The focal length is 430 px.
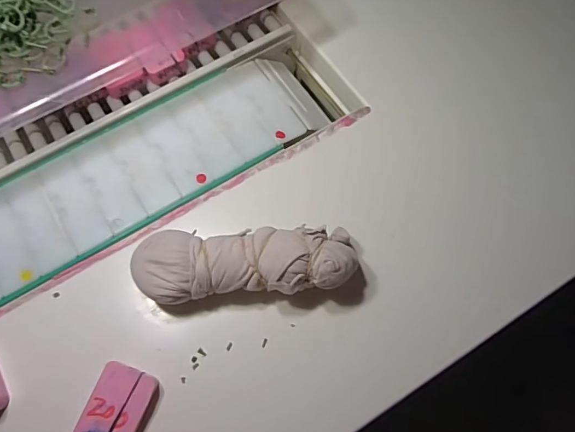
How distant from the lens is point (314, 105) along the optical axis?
0.506 m

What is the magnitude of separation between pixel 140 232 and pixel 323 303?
0.633 feet

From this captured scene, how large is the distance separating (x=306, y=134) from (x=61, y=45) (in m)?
0.249

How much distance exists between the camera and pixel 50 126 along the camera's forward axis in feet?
1.544

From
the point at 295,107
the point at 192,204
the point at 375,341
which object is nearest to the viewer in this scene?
the point at 375,341

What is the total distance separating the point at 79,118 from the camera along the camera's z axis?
478 millimetres

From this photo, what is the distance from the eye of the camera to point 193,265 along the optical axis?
36.2 centimetres

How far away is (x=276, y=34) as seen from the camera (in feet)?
1.742

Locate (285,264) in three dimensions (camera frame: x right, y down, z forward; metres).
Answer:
(-0.002, 0.040, 0.357)

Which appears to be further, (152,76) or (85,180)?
(152,76)

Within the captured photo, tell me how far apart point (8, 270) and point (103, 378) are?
0.150m

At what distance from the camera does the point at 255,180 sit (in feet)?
1.499

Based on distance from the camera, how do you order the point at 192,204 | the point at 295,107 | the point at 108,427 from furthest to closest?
1. the point at 295,107
2. the point at 192,204
3. the point at 108,427

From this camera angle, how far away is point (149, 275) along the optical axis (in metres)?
0.360

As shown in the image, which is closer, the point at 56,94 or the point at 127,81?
the point at 56,94

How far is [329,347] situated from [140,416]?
0.567ft

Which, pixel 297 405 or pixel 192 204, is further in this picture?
pixel 192 204

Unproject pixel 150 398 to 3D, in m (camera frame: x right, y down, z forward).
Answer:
(-0.119, 0.159, 0.361)

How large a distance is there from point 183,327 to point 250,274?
3.29 inches

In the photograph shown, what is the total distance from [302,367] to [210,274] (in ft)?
0.390

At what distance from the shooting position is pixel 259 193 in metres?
0.457

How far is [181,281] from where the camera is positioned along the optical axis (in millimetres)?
360

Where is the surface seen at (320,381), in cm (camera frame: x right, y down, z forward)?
(2.9, 14.8, 38.1)
